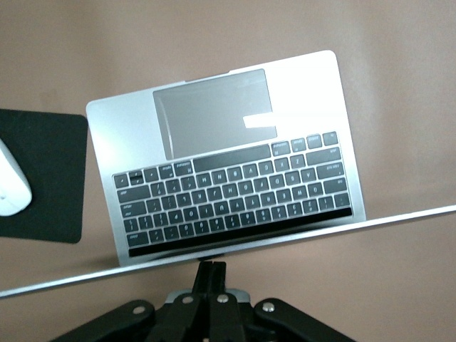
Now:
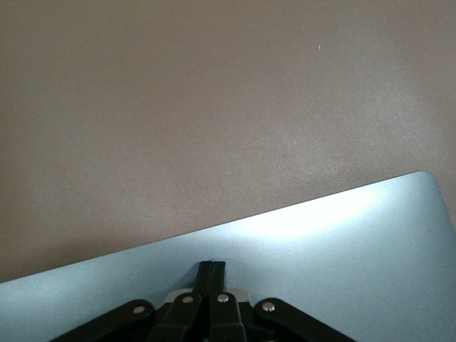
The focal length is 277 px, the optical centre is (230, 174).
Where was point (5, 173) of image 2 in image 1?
[104, 47]
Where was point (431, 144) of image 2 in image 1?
[341, 34]
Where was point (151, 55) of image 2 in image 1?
out of view
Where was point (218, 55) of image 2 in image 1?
out of view
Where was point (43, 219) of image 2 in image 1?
[123, 71]
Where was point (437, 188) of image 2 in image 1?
[339, 61]
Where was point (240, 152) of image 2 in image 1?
[225, 37]
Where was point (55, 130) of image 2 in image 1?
[127, 23]
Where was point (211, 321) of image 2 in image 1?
on the gripper
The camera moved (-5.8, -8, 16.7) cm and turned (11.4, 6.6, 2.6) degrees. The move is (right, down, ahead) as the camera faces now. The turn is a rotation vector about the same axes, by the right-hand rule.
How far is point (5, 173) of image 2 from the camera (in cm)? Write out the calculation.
Match in image 1: (104, 47)
Lens distortion: small
Corrected for the turn = (104, 47) rotated by (-11.4, -6.6, -2.6) degrees = (69, 110)
Shift in x = 69 - 5 = 64 px
Pixels from centre = 69 - 230 = -161 px
Depth = (focal length × move right - pixels from centre × move ahead) / shift = (277 × (-5.8) - (-161) × 16.7) / 64 = (-1606.6 - (-2688.7)) / 64 = 1082.1 / 64 = 16.9 cm
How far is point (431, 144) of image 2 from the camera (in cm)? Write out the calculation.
Match in image 1: (341, 34)
Lens distortion: small
Corrected for the turn = (341, 34) rotated by (-11.4, -6.6, -2.6) degrees = (294, 98)
Shift in x = 294 - 431 = -137 px
Pixels from centre = 294 - 230 = 64 px
Depth = (focal length × move right - pixels from centre × move ahead) / shift = (277 × (-5.8) - 64 × 16.7) / (-137) = (-1606.6 - 1068.8) / (-137) = -2675.4 / (-137) = 19.5 cm
